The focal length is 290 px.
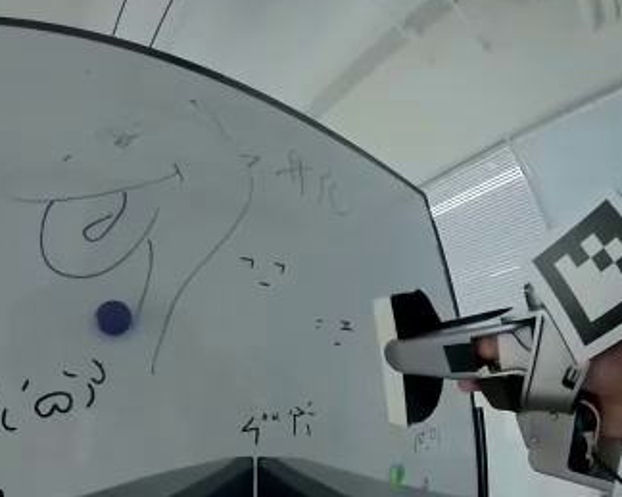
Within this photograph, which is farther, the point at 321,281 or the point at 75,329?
the point at 321,281

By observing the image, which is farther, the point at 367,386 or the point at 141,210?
the point at 367,386

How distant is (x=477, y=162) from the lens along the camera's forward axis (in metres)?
1.82

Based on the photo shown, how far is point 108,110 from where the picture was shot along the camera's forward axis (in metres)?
0.29

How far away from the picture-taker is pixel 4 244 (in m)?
0.16

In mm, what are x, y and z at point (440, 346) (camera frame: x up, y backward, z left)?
(-62, -183, -89)

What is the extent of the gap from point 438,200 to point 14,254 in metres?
2.13

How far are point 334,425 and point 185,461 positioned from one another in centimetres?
18.5

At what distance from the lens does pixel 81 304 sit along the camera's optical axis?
0.622 feet

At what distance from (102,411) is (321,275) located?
304mm

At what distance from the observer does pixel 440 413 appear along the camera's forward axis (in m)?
0.47

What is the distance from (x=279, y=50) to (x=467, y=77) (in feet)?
4.46

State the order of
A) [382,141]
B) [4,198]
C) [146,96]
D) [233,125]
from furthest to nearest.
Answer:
[382,141], [233,125], [146,96], [4,198]

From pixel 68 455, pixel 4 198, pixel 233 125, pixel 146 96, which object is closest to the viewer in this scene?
pixel 68 455

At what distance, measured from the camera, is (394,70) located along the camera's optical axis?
2.38 metres

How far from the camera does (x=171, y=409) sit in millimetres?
199

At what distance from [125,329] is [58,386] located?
72 millimetres

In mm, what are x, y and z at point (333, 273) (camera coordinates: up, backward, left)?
(-35, -416, -32)

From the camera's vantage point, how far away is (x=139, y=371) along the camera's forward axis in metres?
0.20

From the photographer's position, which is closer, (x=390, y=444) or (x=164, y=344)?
(x=164, y=344)

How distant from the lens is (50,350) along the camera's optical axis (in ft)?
0.52

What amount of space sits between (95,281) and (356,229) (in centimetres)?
40.2

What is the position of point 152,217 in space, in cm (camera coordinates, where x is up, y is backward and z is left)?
(3.6, -26.8, 15.7)
